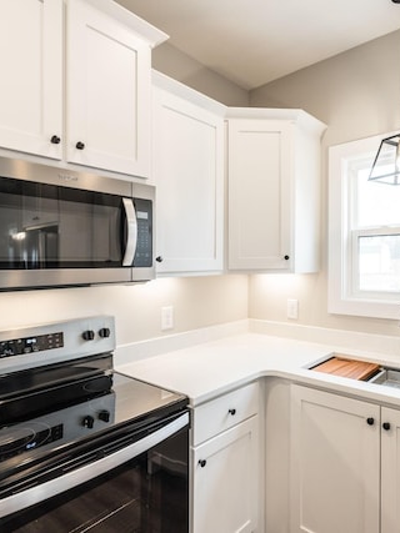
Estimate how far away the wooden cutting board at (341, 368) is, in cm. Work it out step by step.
Edges: (310, 369), (380, 366)
Actual size ≈ 36.8 cm
Size in the image = √((380 - 310)² + (369 - 366)²) = 70 px
Focal length ≈ 380 px
Distance = focal length × actual size / size in the image = 380 × 36.8 / 70 = 199.8 cm
